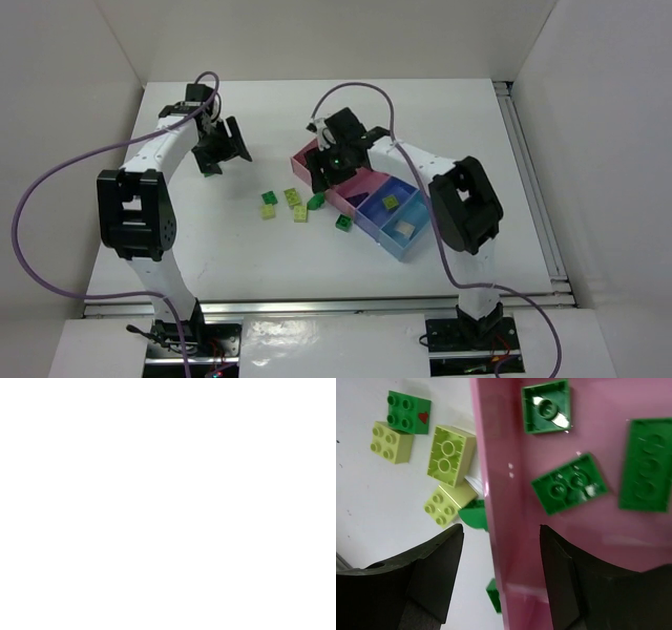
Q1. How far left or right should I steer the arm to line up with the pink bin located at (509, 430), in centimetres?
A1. Right by 0.6cm

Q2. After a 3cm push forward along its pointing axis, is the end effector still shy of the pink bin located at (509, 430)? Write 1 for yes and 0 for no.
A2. 1

